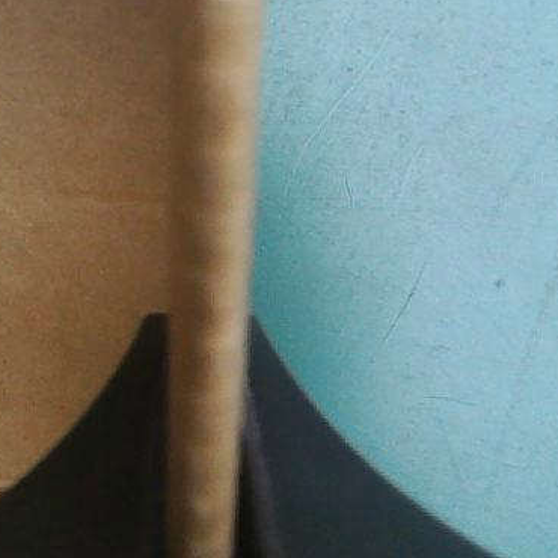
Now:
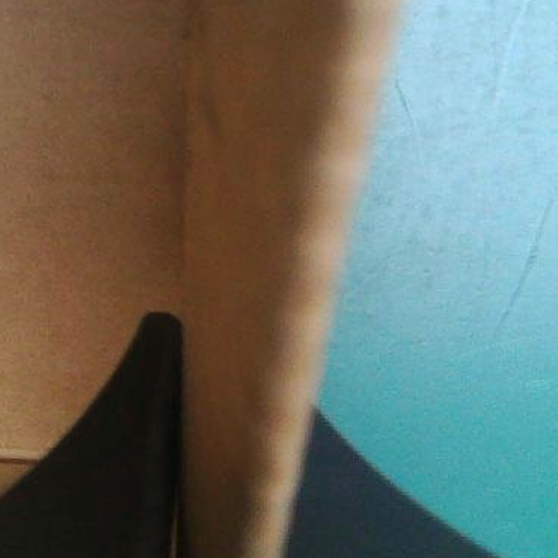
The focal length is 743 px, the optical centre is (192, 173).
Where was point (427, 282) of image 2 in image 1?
[349, 295]
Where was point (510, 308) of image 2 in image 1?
[396, 323]
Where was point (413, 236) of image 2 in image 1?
[344, 265]
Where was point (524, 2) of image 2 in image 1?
[419, 149]
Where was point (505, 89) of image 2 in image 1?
[405, 193]
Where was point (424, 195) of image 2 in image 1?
[353, 243]
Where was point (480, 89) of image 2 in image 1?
[391, 190]
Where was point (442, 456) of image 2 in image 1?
[343, 413]
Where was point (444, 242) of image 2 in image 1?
[361, 273]
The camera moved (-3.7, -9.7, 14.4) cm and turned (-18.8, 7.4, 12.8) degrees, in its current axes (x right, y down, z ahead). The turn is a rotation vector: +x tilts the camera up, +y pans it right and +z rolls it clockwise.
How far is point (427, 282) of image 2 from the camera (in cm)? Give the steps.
Same point in image 1: (349, 295)
Lens distortion: small
With the camera's turn undone = (349, 295) rotated by (18.8, -7.4, -12.8) degrees = (247, 24)
Disparity in y = 24 - 282 = -258 px
Pixels from centre = 24 - 173 = -149 px
Depth = (focal length * move down - pixels from centre * move ahead) / disparity = (743 * (-9.7) - (-149) * 14.4) / (-258) = (-7207.1 - (-2145.6)) / (-258) = -5061.5 / (-258) = 19.6 cm
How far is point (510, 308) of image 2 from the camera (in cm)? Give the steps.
Same point in image 1: (396, 323)
Lens distortion: small
With the camera's turn undone = (396, 323) rotated by (18.8, -7.4, -12.8) degrees = (296, 41)
Disparity in y = 41 - 308 = -267 px
Pixels from centre = 41 - 173 = -132 px
Depth = (focal length * move down - pixels from centre * move ahead) / disparity = (743 * (-9.7) - (-132) * 14.4) / (-267) = (-7207.1 - (-1900.8)) / (-267) = -5306.3 / (-267) = 19.9 cm
